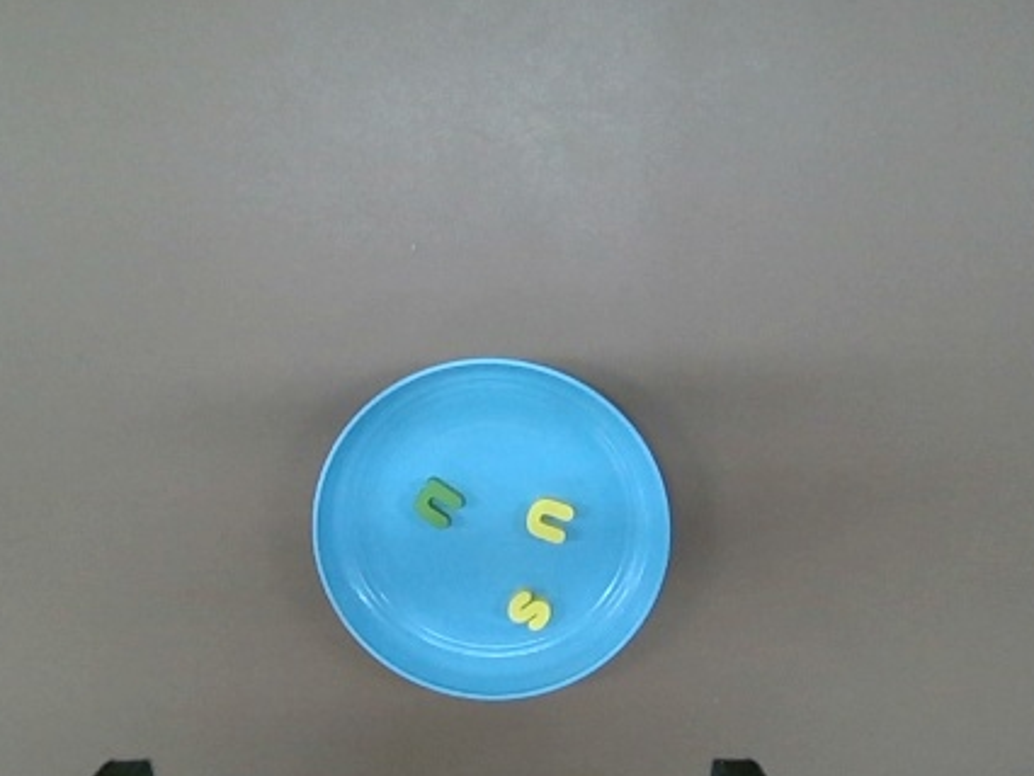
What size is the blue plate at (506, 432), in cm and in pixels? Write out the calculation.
Real span ≈ 19.6 cm
Edge pixels: (314, 529), (668, 529)
Span in the image = 668 − 314 = 354 px
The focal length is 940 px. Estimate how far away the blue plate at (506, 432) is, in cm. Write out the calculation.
Depth = focal length × real span / span in the image = 940 × 19.6 / 354 = 52.0 cm
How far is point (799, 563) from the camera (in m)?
0.543
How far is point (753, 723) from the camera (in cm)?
56.4
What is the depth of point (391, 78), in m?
0.497
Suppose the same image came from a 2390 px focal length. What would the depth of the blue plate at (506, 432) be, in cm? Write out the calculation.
Depth = focal length × real span / span in the image = 2390 × 19.6 / 354 = 132.3 cm
